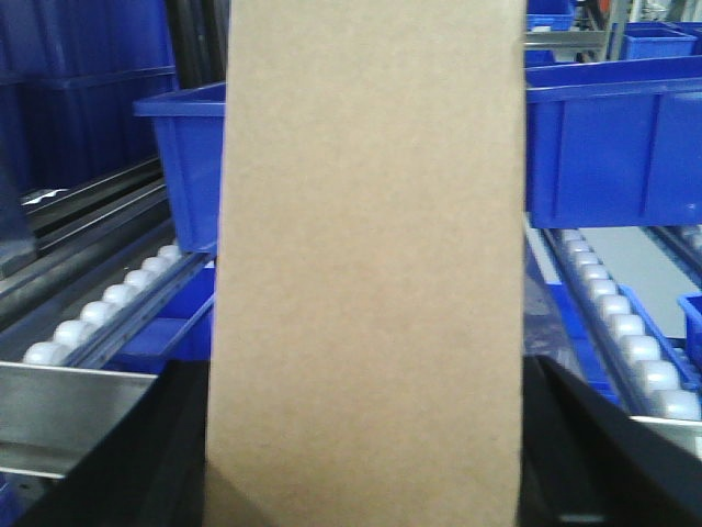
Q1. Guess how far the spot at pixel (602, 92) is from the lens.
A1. about 57.0 cm

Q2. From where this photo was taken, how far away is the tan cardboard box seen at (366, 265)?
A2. about 8.6 cm

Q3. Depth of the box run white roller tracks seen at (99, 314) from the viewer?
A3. about 49.7 cm

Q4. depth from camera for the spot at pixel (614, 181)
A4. about 63.1 cm

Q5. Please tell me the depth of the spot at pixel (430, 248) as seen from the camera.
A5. about 8.5 cm

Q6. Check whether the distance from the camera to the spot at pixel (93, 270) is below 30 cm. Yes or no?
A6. no

